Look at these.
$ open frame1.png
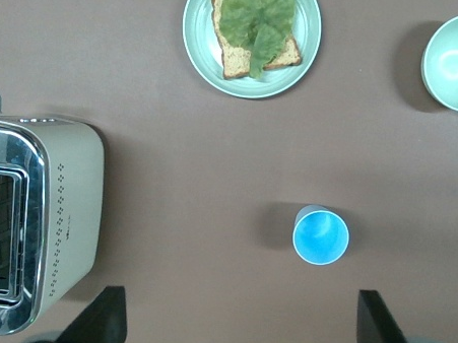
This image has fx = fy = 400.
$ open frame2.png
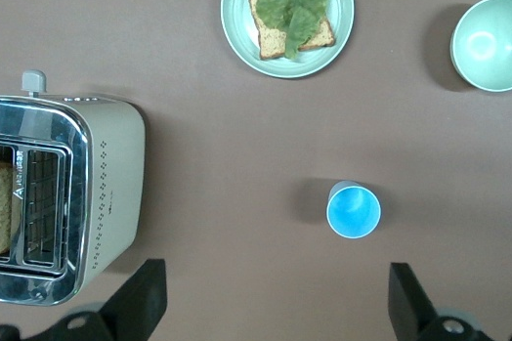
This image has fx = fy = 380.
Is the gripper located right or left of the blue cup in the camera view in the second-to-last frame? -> left
